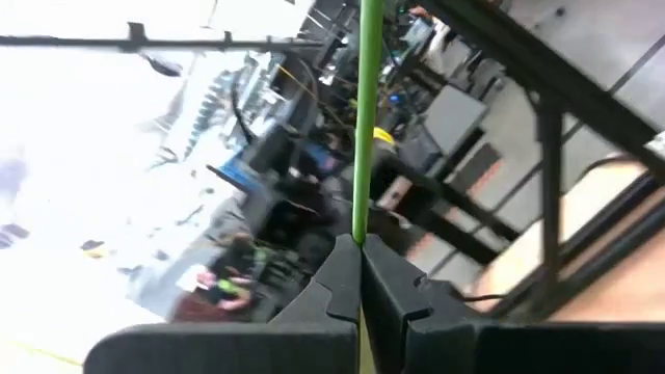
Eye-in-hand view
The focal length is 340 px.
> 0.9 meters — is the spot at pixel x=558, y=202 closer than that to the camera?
Yep
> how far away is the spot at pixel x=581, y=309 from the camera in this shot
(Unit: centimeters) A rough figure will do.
46 centimeters
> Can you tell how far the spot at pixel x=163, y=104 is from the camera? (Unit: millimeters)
3723 millimeters
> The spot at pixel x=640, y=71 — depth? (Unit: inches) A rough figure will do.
70 inches
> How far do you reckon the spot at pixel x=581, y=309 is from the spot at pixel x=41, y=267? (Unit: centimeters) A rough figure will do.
489 centimeters
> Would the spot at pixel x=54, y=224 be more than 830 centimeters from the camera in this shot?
Nope
